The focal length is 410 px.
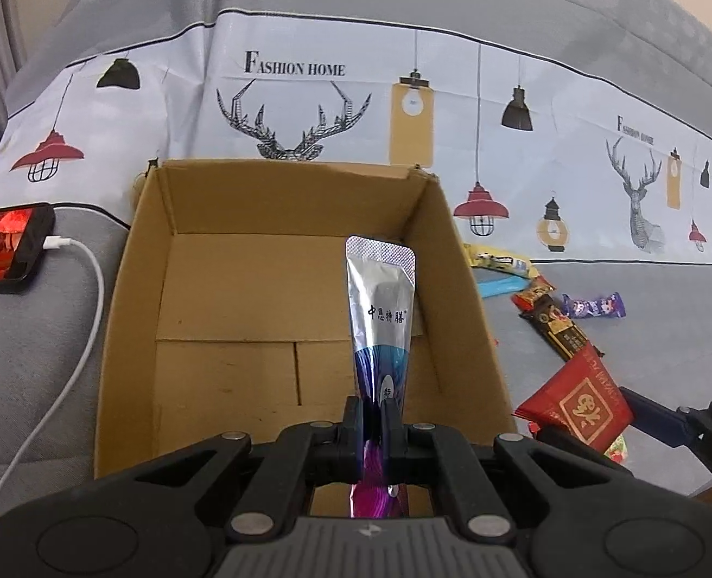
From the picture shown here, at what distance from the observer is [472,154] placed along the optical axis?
51.9 centimetres

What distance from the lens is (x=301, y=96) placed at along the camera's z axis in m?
0.46

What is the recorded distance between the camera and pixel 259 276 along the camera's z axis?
0.41 meters

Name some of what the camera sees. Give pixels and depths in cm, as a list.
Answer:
- open cardboard box [128, 294]: 28.1 cm
- silver-purple sachet [380, 316]: 16.4 cm
- bedsheet [492, 83]: 50.0 cm

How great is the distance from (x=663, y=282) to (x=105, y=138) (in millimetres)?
857

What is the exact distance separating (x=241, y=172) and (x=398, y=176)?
155mm

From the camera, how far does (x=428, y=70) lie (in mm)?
478

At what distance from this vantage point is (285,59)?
1.449 ft

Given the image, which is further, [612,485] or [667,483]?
[667,483]

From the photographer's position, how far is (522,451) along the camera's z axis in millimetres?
81

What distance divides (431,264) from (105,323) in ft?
1.00

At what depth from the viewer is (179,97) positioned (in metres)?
0.42

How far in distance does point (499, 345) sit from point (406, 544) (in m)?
0.43

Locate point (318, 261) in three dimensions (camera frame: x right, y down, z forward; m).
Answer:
(-0.041, -0.030, 0.440)

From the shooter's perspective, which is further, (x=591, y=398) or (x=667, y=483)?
(x=667, y=483)

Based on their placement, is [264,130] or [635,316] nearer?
[264,130]

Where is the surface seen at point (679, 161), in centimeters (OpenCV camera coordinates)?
(68.7, -28.6, 62.8)

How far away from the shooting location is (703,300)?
578mm
